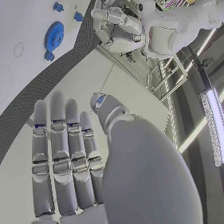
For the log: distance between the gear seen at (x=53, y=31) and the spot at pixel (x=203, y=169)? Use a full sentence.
From the gear seen at (x=53, y=31) to the spot at pixel (x=203, y=169) it is 2.77 m.
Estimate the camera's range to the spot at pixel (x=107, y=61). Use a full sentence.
The camera is separated from the spot at pixel (x=107, y=61) by 1.45 m.
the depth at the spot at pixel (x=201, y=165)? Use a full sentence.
The spot at pixel (x=201, y=165) lies at roughly 1.74 m from the camera.
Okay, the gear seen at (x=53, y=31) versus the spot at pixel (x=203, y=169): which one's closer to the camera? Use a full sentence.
Comparing the gear seen at (x=53, y=31) and the spot at pixel (x=203, y=169), the smaller distance from the camera belongs to the gear seen at (x=53, y=31).
